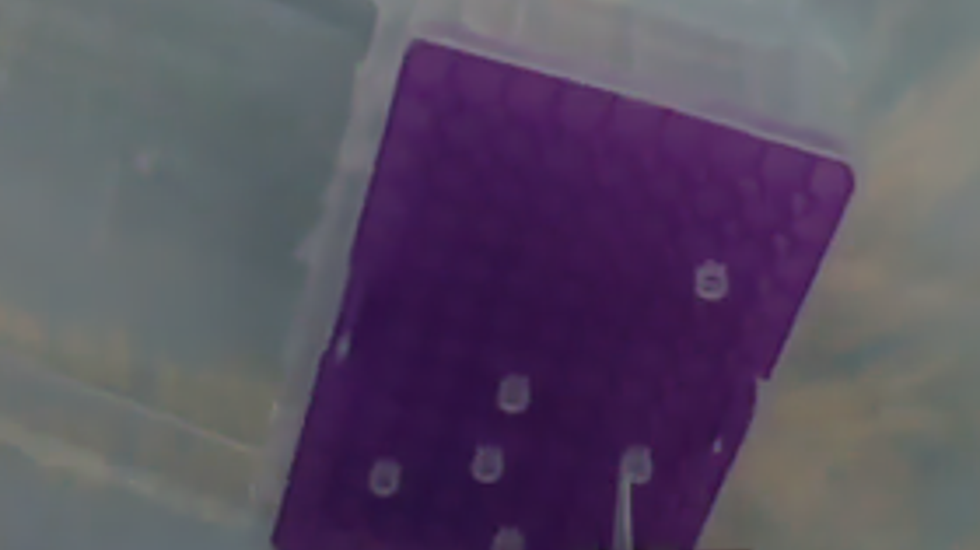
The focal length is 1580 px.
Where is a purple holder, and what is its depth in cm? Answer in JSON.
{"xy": [593, 229], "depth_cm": 27.3}
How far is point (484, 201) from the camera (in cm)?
27.1
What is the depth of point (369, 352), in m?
0.287
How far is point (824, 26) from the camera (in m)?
0.303
